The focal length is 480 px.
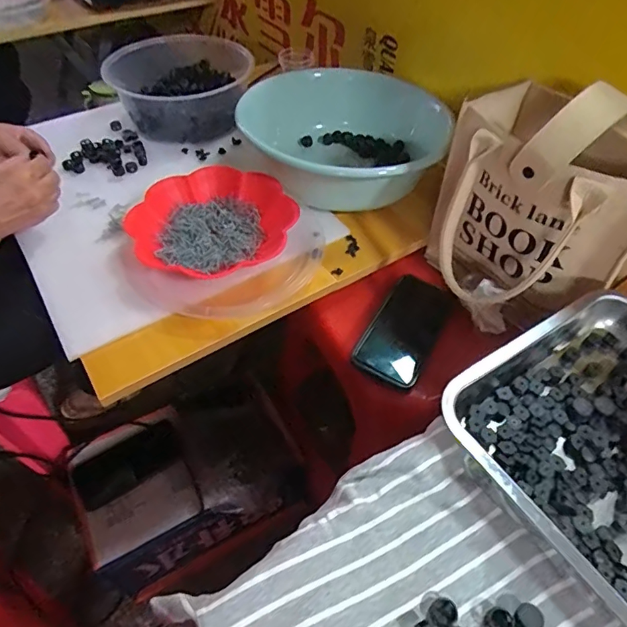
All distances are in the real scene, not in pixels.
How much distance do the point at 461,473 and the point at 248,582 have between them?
0.183m

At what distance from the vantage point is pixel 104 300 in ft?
1.836

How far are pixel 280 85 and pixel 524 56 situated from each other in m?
0.946

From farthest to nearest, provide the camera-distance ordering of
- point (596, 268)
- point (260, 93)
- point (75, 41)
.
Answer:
point (75, 41) > point (260, 93) > point (596, 268)

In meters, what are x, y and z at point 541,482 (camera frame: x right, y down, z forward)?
(0.178, 0.132, 0.373)

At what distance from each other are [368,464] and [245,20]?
3.423 feet

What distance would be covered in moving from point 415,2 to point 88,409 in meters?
1.259

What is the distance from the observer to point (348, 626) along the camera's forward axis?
323 mm

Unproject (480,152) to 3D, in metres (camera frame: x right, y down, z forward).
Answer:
(0.172, -0.165, 0.490)

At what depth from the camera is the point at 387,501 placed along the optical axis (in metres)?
0.377

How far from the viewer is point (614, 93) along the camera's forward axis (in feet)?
1.394

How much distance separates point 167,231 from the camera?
1.966 feet

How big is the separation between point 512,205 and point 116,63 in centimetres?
68.5

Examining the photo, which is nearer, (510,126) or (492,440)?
(492,440)

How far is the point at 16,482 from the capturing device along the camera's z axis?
2.410 ft

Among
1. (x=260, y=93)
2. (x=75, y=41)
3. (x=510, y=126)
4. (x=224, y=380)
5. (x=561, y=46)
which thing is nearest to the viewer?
(x=510, y=126)

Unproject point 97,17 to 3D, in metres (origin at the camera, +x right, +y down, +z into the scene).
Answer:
(-0.470, -0.645, 1.039)

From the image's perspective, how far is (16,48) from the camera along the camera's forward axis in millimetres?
1047

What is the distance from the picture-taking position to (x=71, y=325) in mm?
520

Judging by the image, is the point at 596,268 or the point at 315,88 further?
the point at 315,88

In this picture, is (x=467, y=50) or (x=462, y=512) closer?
(x=462, y=512)

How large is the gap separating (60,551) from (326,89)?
0.890 metres

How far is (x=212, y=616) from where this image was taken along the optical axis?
0.325 m
